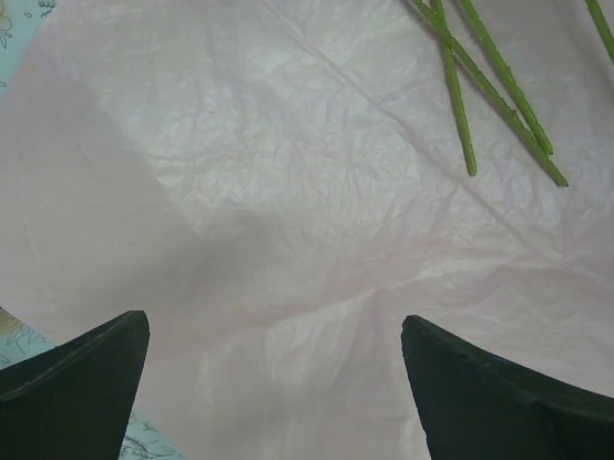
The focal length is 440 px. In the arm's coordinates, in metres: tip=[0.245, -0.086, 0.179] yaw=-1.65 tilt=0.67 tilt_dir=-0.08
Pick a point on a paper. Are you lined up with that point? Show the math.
Paper: pixel (239, 171)
Going straight down, the gripper lands at: (276, 248)
Gap right in the picture ≈ -0.025 m
Gap up in the picture ≈ 0.052 m
Picture right, in the arm's axes = (cos(yaw), sin(yaw)) = (cos(-1.65), sin(-1.65)) = (-0.079, -0.997)
Picture up, in the arm's axes = (-sin(yaw), cos(yaw)) = (0.997, -0.079)
Move = gap right · picture right + gap up · picture up = -0.025 · (-0.079, -0.997) + 0.052 · (0.997, -0.079) = (0.054, 0.021) m
New position = tip + move = (0.245, -0.086) + (0.054, 0.021) = (0.299, -0.065) m
Distance to move = √(0.054² + 0.021²) = 0.058 m
Lined up (within 0.02 m)? 0.058 ≥ 0.02, so no
